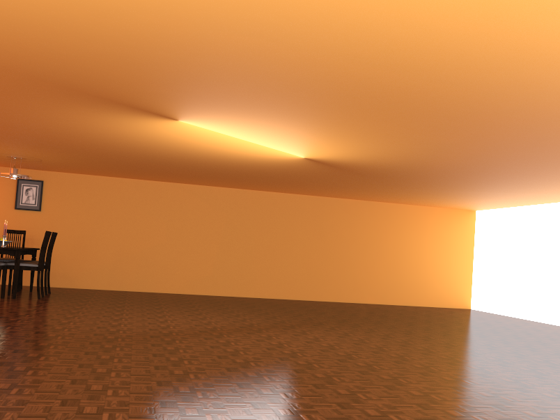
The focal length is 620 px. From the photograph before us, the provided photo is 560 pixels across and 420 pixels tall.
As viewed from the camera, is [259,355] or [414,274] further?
[414,274]

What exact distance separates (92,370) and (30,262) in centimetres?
430

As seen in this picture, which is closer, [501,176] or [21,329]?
[21,329]

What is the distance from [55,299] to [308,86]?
496cm

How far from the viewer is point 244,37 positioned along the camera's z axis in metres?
2.94

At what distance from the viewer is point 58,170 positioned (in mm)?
9032

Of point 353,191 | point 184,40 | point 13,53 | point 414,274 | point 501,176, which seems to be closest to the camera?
point 184,40

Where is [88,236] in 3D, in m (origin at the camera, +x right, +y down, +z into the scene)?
(-2.89, 0.40, 9.30)

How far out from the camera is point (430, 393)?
336 cm

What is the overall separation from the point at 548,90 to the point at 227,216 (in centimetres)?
681

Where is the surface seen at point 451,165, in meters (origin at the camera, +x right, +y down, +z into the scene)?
(1.71, -0.44, 6.16)

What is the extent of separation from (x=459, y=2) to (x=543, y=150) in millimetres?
3095

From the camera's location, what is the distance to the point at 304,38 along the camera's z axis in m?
2.90

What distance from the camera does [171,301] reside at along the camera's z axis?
8.03m

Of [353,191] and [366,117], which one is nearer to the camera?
[366,117]

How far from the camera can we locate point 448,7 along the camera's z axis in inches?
96.0

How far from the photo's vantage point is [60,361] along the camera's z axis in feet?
11.7

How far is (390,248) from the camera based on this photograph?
409 inches

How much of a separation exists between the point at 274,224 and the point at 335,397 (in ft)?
22.6

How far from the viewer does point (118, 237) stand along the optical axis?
9.40m

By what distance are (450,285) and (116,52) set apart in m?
8.50

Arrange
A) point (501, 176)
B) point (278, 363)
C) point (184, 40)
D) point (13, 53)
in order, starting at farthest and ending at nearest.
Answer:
point (501, 176) → point (278, 363) → point (13, 53) → point (184, 40)

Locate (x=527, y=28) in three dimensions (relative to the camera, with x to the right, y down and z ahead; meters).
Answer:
(1.03, -0.76, 2.59)
